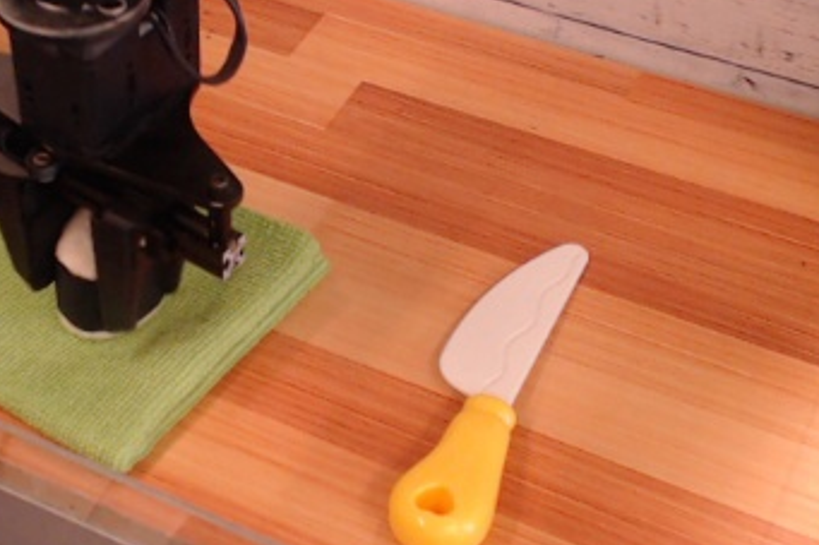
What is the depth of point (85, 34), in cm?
35.5
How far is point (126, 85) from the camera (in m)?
0.383
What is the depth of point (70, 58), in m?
0.365
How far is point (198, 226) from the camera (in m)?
0.395
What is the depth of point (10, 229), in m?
0.425
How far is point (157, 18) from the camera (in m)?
0.382
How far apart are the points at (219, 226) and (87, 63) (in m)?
0.056
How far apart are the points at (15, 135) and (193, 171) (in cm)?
6.0
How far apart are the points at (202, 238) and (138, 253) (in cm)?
1.9
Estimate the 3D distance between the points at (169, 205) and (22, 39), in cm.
6.0
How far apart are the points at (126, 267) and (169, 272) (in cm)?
3.3
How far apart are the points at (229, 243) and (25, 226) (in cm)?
6.9
